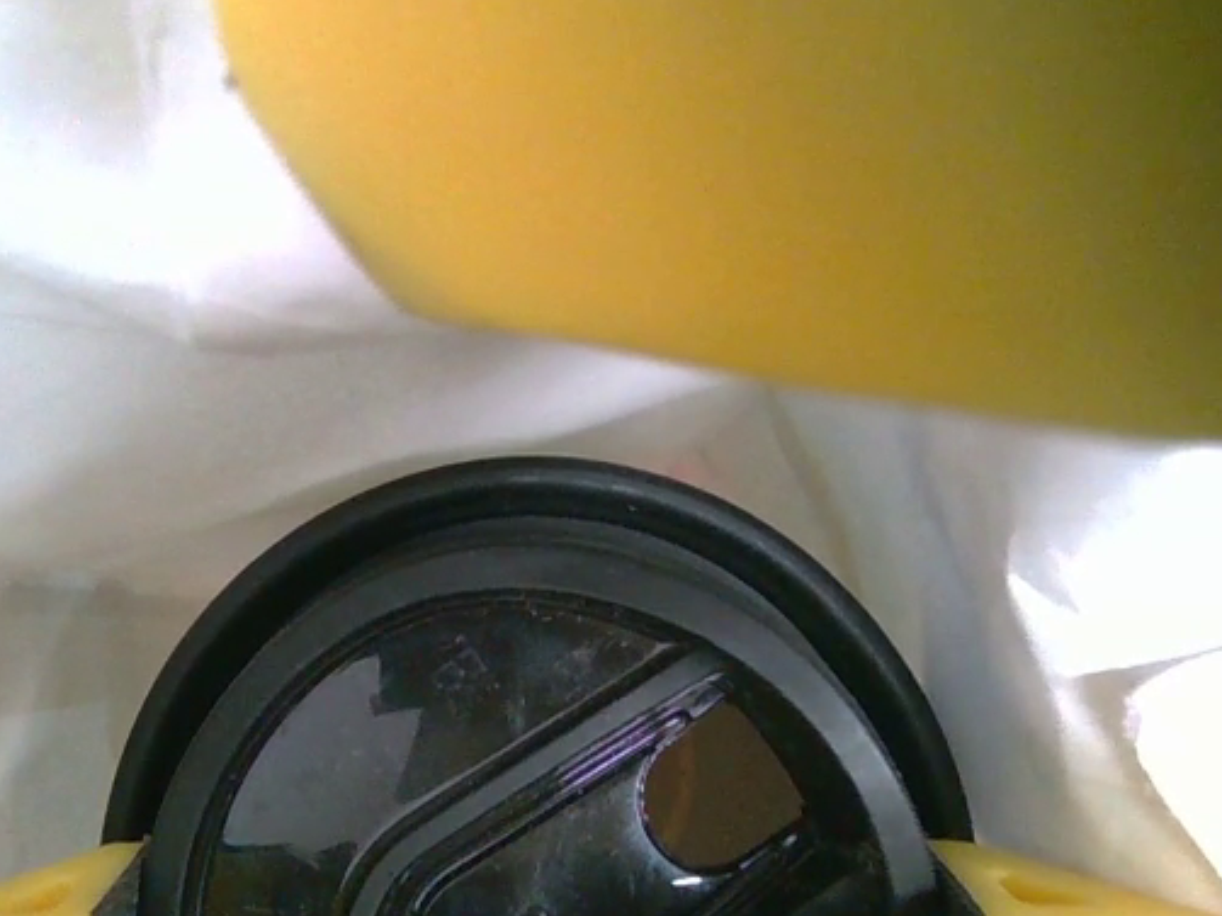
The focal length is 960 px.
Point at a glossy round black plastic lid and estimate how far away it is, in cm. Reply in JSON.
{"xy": [533, 834], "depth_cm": 8.9}
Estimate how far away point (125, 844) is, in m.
0.09
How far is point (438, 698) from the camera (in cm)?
8.9
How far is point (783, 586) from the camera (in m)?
0.10
